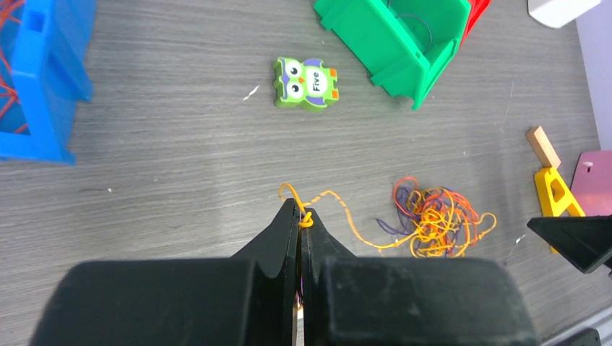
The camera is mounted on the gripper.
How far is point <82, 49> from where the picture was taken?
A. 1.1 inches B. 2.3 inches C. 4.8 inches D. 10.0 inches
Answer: D
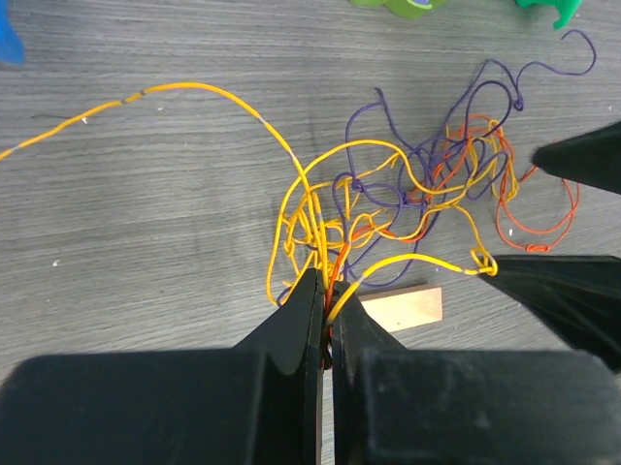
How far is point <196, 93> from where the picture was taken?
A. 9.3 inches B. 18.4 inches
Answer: A
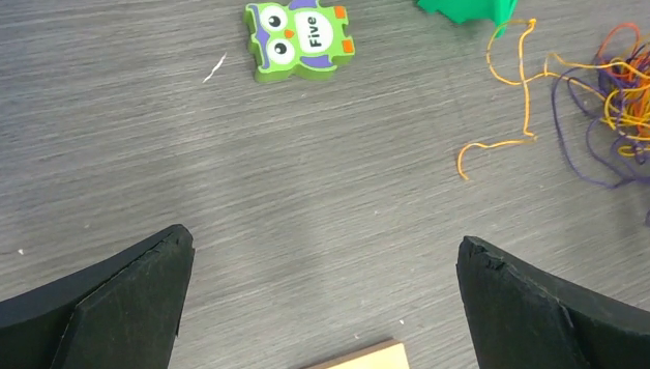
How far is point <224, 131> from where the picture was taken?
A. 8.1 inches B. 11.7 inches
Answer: B
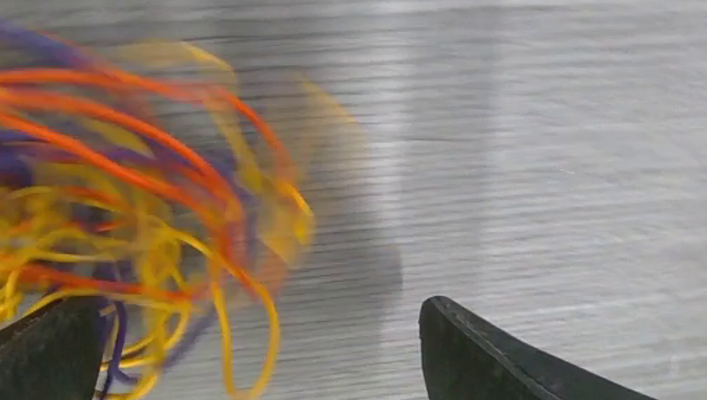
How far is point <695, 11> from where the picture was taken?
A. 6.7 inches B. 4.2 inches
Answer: A
